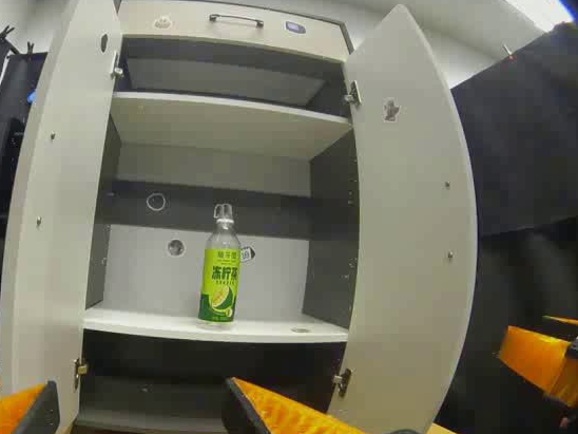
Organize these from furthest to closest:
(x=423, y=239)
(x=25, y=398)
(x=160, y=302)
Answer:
1. (x=160, y=302)
2. (x=423, y=239)
3. (x=25, y=398)

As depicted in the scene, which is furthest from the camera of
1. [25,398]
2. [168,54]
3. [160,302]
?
[160,302]

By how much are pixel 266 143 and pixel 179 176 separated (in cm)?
21.6

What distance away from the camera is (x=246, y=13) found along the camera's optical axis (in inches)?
23.84

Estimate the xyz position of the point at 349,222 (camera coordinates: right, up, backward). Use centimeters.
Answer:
(11.8, -1.0, -64.2)

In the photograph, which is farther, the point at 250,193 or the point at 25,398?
the point at 250,193

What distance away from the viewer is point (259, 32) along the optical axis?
60.3 cm

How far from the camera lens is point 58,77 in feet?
0.797

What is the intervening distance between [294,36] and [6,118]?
37.36 inches

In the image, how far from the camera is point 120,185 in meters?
0.671

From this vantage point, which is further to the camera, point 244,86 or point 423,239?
point 244,86

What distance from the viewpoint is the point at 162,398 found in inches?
20.93

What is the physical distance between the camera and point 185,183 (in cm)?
73.1

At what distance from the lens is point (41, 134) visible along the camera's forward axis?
8.70 inches

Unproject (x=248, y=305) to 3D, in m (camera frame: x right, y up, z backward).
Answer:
(-0.085, -0.229, -0.752)

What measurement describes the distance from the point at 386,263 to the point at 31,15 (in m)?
2.234

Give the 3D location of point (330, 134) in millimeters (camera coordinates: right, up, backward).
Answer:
(99, 191, -699)

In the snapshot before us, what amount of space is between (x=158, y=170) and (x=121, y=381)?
0.539 meters

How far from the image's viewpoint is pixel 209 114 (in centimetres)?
59.8

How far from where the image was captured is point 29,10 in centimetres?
121.3

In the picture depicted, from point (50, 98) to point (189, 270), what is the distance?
548 millimetres

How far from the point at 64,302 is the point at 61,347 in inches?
2.50

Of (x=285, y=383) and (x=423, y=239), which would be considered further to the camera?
(x=285, y=383)
